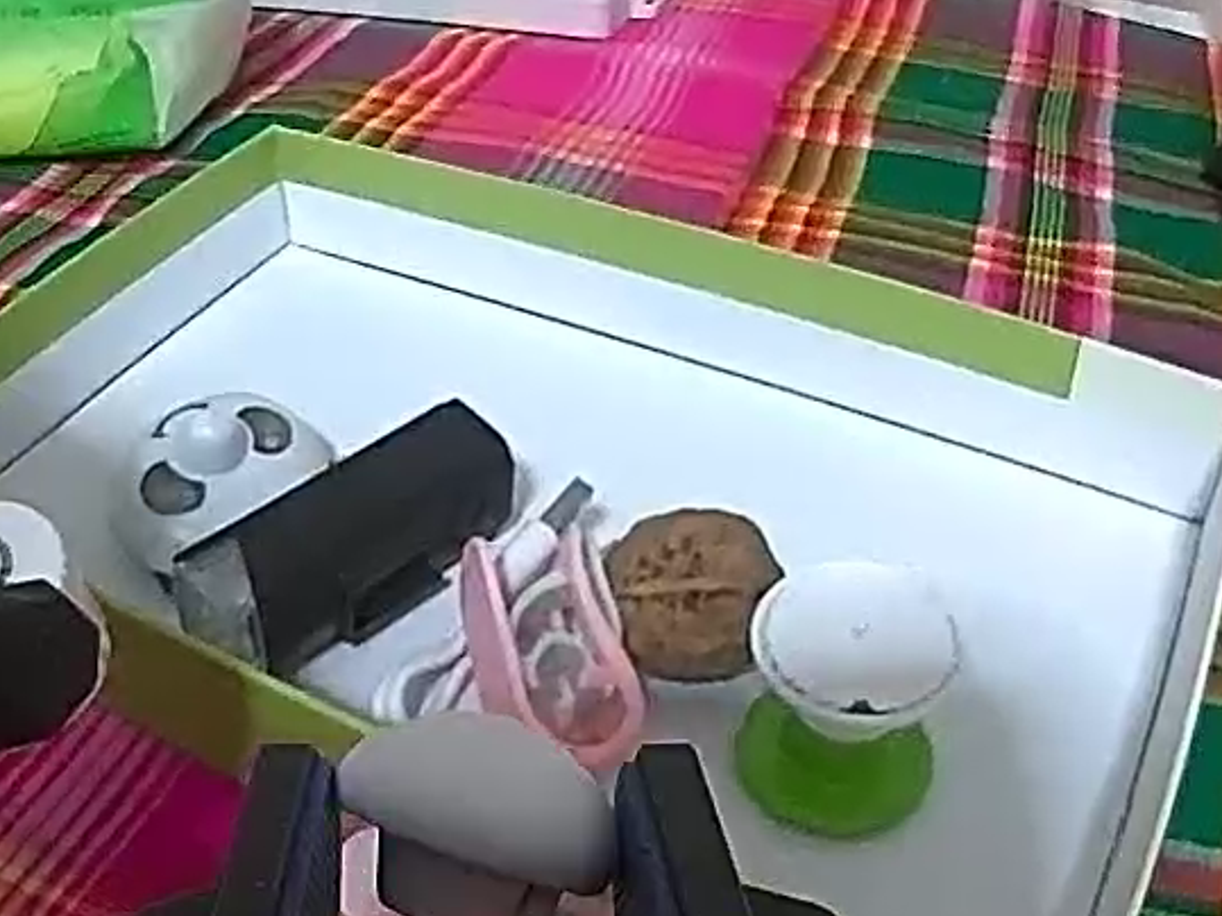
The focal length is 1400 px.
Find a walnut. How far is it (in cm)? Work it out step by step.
Pixel: (690, 590)
Endpoints: (676, 509), (724, 679)
Size in pixels = √((724 - 676)² + (679 - 509)²) = 177 px
True size ≈ 3.0 cm
Distance = focal length × true size / size in pixels = 1400 × 3.0 / 177 = 23.7 cm
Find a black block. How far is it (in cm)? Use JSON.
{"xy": [359, 540], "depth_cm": 24.2}
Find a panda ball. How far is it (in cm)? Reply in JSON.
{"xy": [218, 479], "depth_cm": 26.3}
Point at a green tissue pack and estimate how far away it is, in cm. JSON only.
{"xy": [28, 48], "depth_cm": 41.8}
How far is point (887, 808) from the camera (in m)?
0.213
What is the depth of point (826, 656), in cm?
20.3
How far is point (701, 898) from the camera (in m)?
0.095
